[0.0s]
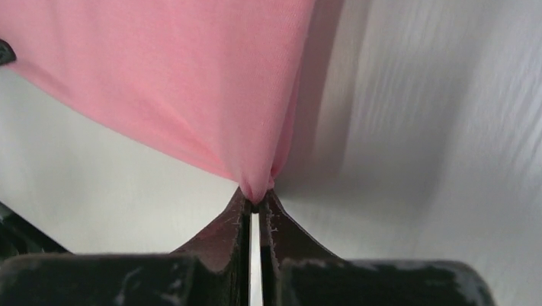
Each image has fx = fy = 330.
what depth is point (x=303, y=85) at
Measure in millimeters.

about 124 mm

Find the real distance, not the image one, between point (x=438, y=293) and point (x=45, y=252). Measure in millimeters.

about 391 mm

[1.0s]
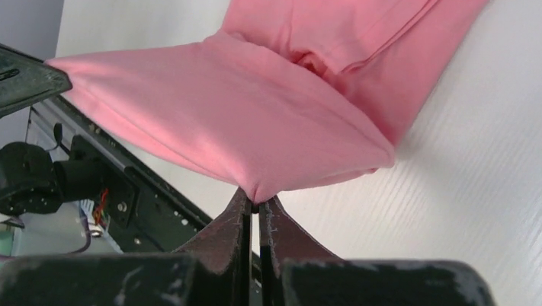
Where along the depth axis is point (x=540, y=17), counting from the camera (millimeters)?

about 208 mm

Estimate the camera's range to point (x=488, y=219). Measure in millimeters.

about 230 mm

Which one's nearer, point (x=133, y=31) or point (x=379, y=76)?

point (x=379, y=76)

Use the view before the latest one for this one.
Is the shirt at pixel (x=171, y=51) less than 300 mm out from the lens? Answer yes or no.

yes

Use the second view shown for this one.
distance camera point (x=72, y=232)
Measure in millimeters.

about 584 mm

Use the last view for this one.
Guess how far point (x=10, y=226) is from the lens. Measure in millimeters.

about 725 mm

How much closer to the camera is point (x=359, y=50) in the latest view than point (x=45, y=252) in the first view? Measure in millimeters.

61 mm

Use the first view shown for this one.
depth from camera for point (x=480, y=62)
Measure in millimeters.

about 94 mm

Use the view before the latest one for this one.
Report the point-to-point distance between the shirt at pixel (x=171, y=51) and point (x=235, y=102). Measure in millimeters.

about 38 mm

